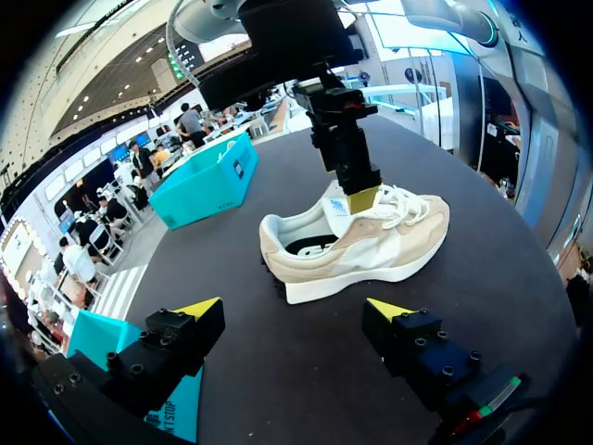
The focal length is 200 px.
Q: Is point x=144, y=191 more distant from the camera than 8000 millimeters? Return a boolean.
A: False
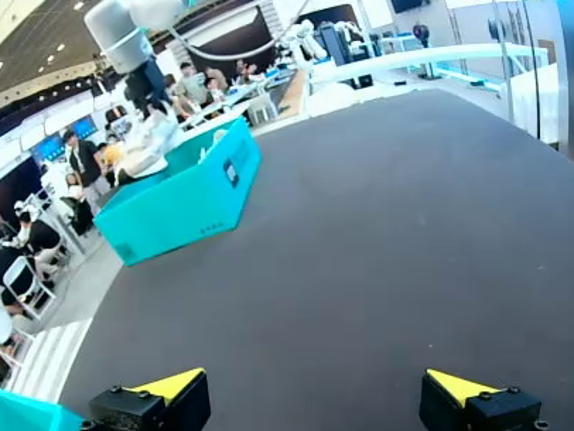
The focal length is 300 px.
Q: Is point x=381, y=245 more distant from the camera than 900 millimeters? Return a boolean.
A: False
